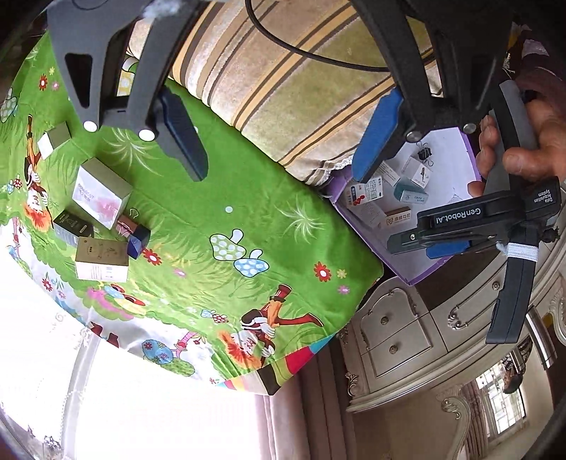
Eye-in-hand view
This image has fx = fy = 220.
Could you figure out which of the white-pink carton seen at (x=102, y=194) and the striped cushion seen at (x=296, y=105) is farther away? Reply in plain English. My answer is the white-pink carton.
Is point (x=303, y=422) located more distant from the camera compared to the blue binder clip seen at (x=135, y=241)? Yes
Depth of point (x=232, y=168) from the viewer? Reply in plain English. It's roughly 0.247m from the lens.
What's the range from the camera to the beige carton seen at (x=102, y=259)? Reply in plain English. It's roughly 0.250m from the lens.
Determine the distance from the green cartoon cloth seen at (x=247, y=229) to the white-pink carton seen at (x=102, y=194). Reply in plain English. Close to 0.214m.
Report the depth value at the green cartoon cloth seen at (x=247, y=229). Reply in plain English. Looks like 0.300m.
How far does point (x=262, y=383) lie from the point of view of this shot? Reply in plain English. Point (x=262, y=383) sits about 0.427m away.
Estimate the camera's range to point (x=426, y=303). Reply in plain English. About 0.540m.
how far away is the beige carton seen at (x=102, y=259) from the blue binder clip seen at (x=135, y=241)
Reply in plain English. My estimate is 0.068m.
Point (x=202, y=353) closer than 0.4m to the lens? No
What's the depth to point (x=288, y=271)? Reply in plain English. 0.351m from the camera.
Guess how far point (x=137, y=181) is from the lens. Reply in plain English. 0.244m.
